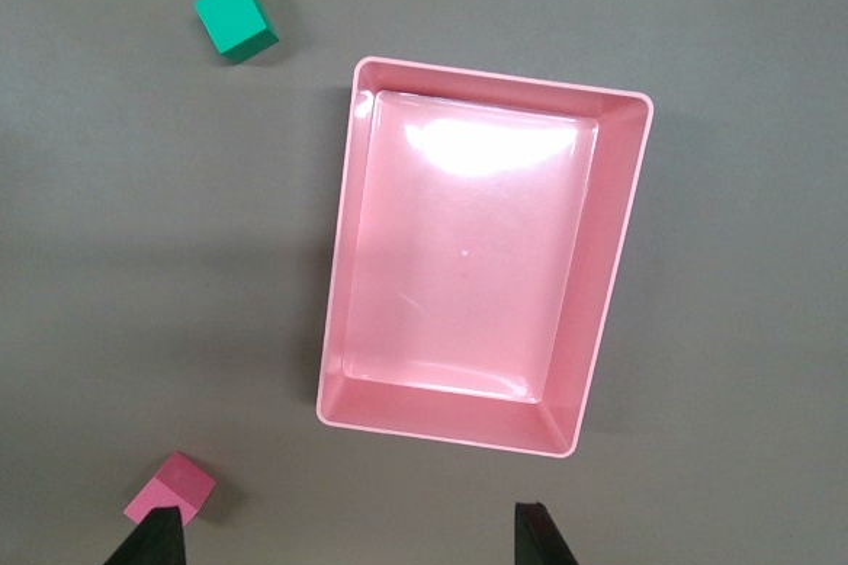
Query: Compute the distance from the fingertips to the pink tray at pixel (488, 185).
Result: 44 cm
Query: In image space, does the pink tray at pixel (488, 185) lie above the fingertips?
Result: yes
